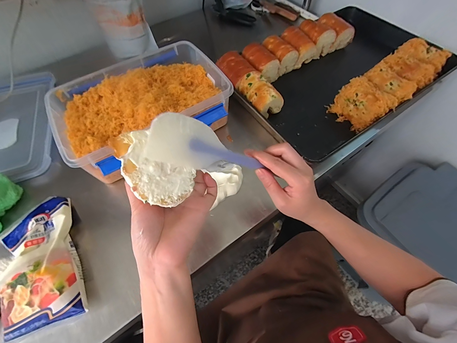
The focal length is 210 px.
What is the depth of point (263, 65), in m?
0.56
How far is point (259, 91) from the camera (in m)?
0.50
